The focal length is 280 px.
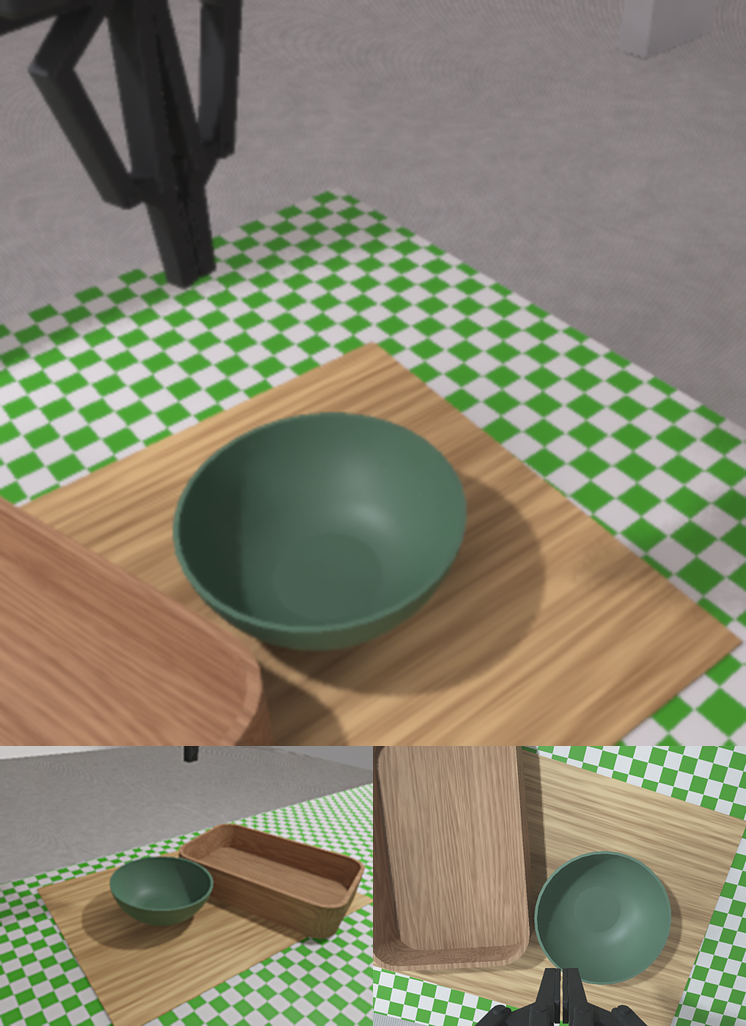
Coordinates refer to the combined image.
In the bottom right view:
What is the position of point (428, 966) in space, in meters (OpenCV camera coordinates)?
(-0.151, 0.093, 0.328)

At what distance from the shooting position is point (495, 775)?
35.1 cm

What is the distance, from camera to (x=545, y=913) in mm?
342

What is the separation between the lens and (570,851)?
1.194 ft

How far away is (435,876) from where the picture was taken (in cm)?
36.8

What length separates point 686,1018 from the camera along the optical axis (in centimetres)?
39.3

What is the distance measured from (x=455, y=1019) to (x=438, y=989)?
0.167 ft

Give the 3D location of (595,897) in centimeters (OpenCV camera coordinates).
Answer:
(4.7, 1.5, 36.7)

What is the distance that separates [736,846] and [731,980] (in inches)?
7.13

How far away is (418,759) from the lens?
350mm

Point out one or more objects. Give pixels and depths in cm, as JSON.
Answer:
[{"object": "bin", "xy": [445, 851], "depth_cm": 36.4}, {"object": "bowl", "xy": [603, 916], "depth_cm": 37.0}]

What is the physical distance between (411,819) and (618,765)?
0.885 feet

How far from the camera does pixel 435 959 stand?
34.1 cm

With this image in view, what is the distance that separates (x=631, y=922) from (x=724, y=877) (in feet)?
0.442

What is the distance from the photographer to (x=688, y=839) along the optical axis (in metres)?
0.359

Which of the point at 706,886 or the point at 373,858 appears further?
the point at 706,886
